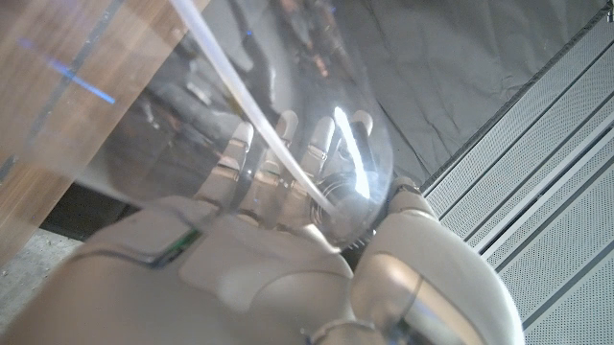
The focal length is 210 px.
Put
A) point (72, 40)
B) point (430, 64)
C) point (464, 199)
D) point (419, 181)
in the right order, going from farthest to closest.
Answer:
point (464, 199) > point (419, 181) > point (430, 64) > point (72, 40)

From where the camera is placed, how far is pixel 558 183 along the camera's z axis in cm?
115.2

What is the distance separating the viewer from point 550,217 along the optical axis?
3.700 feet

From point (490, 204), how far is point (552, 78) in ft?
2.857

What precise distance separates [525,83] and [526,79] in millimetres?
16

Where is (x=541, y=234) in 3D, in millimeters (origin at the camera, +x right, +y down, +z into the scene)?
(1222, 266, 1129)

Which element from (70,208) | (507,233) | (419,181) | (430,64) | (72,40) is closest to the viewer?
(72,40)

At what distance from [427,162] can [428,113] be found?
6.82 inches

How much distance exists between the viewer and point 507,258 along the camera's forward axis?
115.2cm

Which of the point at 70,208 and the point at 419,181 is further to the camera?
the point at 419,181

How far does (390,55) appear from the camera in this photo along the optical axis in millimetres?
590

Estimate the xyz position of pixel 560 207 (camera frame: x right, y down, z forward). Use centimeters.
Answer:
(131.1, 13.3, 111.9)

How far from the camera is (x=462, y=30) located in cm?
61.4

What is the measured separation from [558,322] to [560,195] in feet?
1.914

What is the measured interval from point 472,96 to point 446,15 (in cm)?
27.3

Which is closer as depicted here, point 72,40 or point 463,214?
point 72,40

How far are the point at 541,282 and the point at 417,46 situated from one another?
4.212ft

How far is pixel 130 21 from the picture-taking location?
0.249 m

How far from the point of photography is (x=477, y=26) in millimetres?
619

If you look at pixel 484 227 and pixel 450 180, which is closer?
pixel 484 227

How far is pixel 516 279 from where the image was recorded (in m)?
1.116

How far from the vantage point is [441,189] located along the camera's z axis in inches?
56.48

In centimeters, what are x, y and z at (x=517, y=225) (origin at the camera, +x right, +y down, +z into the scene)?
(114.0, 23.3, 117.5)
